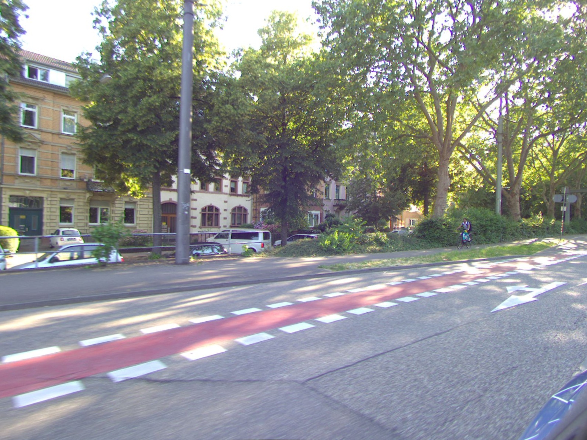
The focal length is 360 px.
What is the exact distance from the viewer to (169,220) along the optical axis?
34.7m

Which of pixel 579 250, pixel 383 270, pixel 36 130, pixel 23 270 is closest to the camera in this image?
pixel 23 270

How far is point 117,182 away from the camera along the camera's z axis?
2348cm

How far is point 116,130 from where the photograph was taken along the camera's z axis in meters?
16.7

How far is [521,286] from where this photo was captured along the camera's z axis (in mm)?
8686

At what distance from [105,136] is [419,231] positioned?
53.9 feet

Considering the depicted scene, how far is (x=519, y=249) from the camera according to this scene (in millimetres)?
18833

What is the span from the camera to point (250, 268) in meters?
10.2

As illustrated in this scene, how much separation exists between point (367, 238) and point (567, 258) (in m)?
7.86

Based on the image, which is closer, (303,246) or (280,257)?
(280,257)

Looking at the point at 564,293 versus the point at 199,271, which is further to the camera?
the point at 199,271

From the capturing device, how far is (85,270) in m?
9.08

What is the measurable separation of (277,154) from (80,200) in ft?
57.6

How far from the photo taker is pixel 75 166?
94.0 ft

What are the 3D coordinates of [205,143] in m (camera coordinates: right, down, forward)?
(-4.67, -3.86, 18.90)

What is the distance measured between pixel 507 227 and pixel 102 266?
26.4 metres

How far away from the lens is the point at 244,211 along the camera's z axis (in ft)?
134

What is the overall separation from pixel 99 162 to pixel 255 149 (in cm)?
939

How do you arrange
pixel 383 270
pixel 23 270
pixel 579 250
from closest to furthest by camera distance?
pixel 23 270 < pixel 383 270 < pixel 579 250

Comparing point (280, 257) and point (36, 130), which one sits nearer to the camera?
point (280, 257)

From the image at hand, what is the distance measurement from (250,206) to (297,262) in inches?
1196

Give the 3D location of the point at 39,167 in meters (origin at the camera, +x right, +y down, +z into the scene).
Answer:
(-19.41, -3.83, 26.65)

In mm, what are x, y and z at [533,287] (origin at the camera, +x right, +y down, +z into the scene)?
(5400, 1468, 8571)
